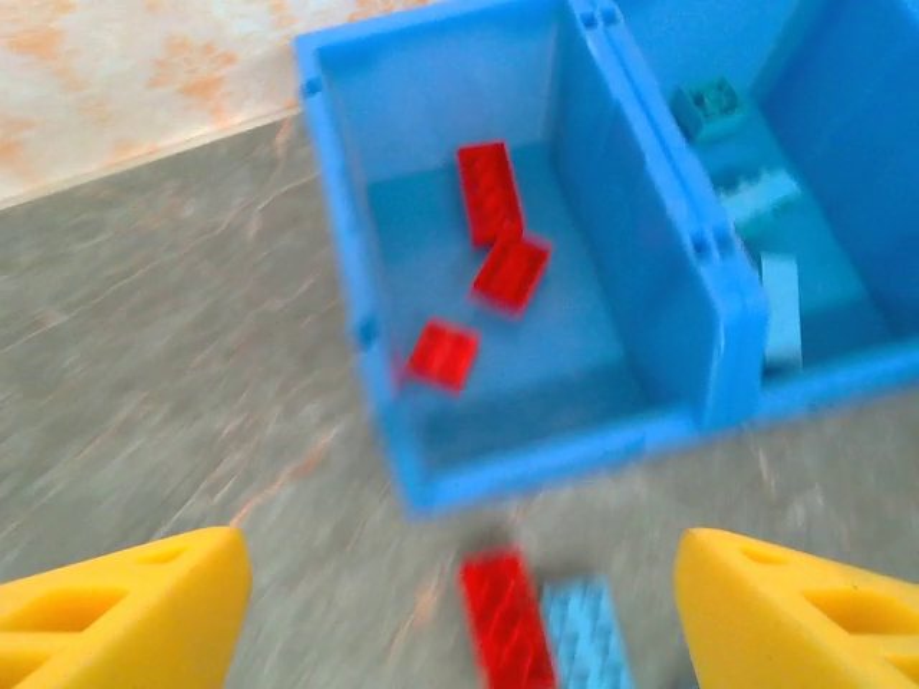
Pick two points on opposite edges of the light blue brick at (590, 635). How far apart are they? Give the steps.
True size ≈ 3.4 cm
Edges: (550, 646), (619, 629)
Size in pixels = √((619 − 550)² + (646 − 629)²) = 71 px
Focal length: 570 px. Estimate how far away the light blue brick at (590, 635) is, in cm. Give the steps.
Distance from the camera = focal length × true size ÷ size in pixels = 570 × 3.4 ÷ 71 = 27.3 cm
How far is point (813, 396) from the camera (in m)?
0.26
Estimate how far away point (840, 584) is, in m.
0.07
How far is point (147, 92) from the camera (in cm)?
38.6
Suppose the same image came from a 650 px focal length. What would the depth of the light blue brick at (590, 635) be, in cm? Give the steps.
Distance from the camera = focal length × true size ÷ size in pixels = 650 × 3.4 ÷ 71 = 31.1 cm
